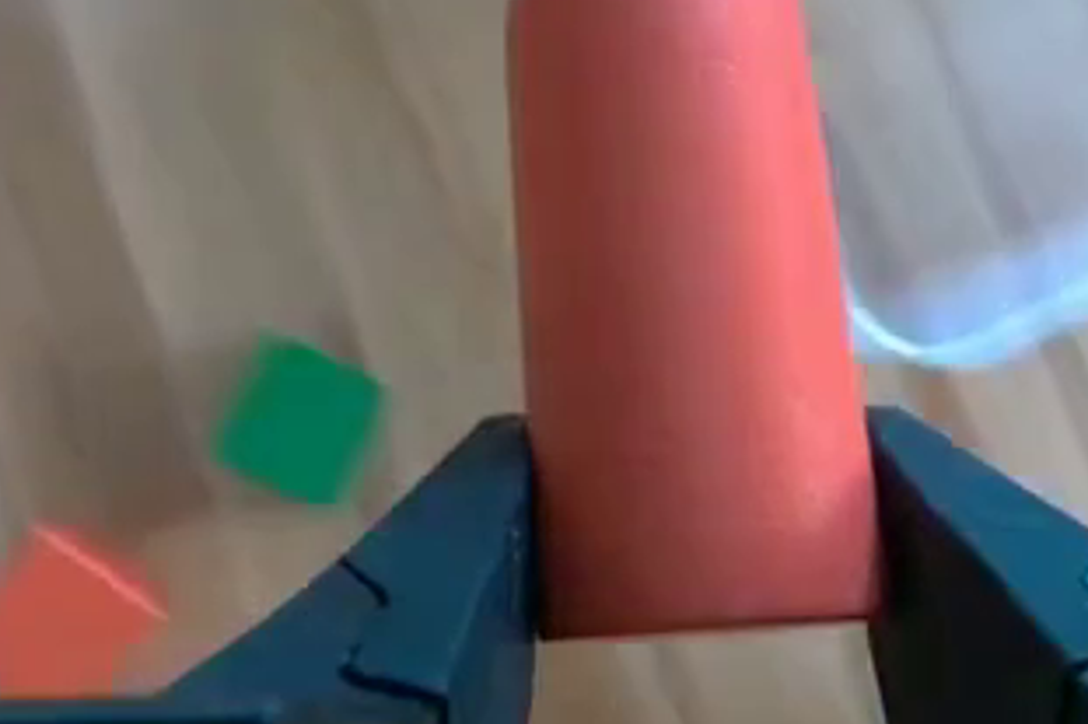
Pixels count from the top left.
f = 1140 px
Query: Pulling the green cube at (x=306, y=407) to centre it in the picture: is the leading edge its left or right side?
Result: right
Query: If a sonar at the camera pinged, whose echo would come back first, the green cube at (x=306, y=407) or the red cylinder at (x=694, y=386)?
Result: the red cylinder
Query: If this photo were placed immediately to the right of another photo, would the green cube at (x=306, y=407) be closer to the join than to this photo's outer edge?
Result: yes
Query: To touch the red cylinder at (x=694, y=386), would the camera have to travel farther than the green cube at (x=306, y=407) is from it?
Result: no
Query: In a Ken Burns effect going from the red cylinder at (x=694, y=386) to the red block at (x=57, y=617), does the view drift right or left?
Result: left
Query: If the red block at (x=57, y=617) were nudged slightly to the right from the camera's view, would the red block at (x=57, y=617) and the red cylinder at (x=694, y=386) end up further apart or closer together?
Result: closer together
